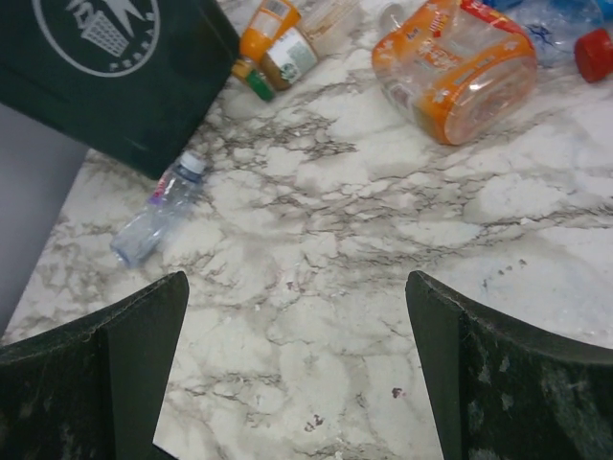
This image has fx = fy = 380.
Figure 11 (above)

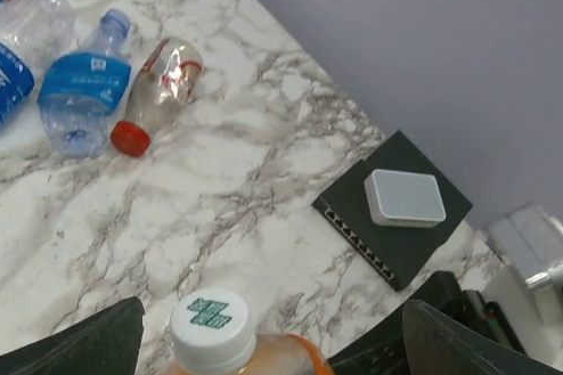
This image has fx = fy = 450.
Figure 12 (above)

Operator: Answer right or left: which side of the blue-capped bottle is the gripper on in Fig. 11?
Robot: Right.
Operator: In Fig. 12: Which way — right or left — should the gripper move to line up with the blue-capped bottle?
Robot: Left.
